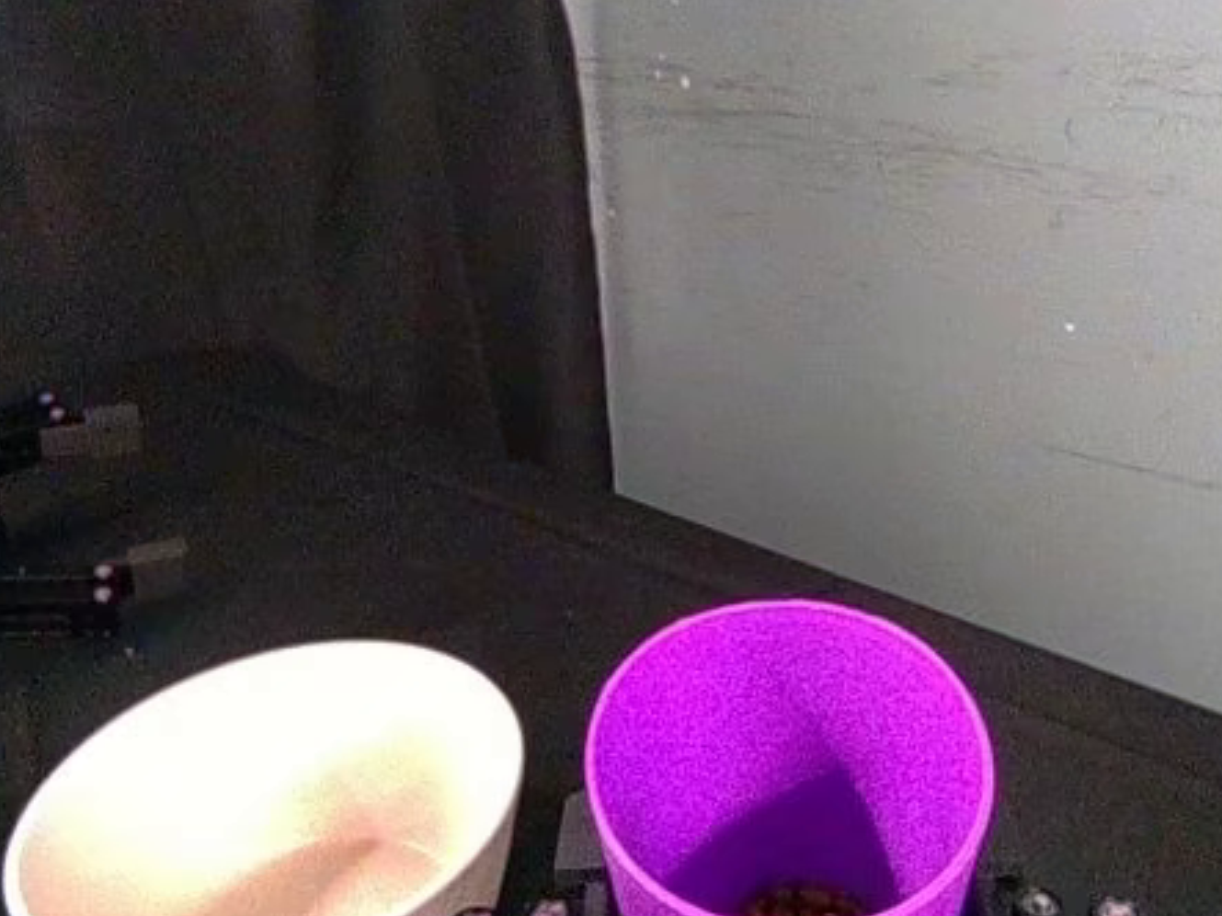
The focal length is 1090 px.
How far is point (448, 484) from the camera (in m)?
0.63
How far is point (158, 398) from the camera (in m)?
0.77
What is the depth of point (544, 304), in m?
0.94
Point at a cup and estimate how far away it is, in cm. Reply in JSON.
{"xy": [244, 870], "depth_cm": 34.8}
